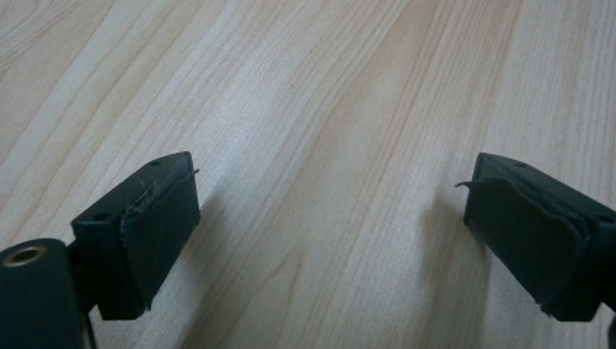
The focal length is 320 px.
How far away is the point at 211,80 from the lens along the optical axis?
0.122m

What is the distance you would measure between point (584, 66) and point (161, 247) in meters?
0.165

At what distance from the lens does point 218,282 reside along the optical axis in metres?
0.092

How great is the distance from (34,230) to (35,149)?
0.030 m

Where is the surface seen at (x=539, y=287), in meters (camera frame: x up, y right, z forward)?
(-0.024, 0.049, 0.067)

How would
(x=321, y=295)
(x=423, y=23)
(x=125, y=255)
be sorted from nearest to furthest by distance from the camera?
(x=125, y=255) → (x=321, y=295) → (x=423, y=23)

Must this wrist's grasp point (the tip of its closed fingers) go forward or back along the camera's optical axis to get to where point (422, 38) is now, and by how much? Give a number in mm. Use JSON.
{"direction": "forward", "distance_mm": 19}

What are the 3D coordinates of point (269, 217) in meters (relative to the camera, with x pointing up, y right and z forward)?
(-0.013, -0.012, 0.100)

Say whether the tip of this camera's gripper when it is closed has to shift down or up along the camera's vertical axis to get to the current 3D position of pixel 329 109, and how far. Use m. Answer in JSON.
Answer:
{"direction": "up", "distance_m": 0.026}

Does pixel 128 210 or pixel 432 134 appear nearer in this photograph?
pixel 128 210

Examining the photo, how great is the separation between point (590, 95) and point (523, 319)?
91mm

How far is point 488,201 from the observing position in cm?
8.1

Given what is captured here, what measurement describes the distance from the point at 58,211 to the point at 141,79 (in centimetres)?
5.5

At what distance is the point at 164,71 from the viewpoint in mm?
123

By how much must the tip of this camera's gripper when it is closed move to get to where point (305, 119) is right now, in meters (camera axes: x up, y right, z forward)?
(0.022, -0.011, 0.003)

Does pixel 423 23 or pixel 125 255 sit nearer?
pixel 125 255

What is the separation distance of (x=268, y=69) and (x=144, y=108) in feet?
0.159

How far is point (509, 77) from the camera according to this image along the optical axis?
4.85 inches

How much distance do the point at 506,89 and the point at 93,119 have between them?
15.5 centimetres

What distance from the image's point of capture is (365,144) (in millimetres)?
111

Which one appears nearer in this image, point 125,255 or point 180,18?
point 125,255

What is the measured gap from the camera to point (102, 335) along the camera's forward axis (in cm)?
8.6

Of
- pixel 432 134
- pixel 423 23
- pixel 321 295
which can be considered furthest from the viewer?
pixel 423 23

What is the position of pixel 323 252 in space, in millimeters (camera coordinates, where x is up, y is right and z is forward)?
(-23, 5, 96)

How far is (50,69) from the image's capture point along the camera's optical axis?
0.406 feet

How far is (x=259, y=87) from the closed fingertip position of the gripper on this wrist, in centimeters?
4.6

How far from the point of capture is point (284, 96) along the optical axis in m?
0.119
